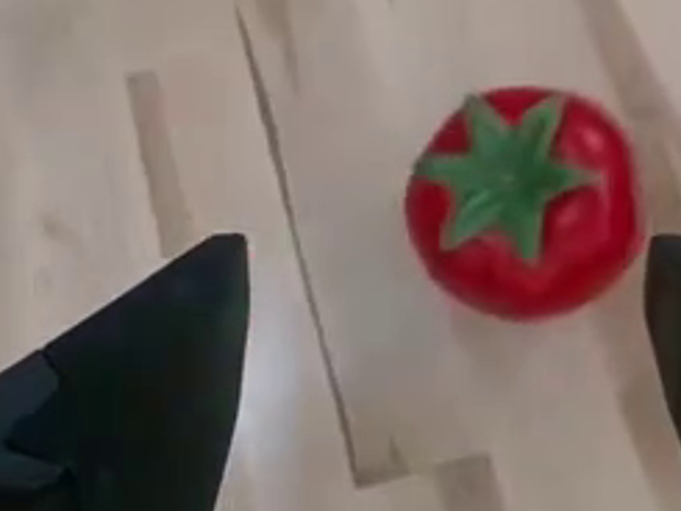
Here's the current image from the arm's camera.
Which way should the camera turn, right or left, for the red tomato at (521,187) to leave the frame before whatever is at the centre of the current view does?
left
If the camera were level and pointing due south, would the red tomato at (521,187) be toward the east or west?
west
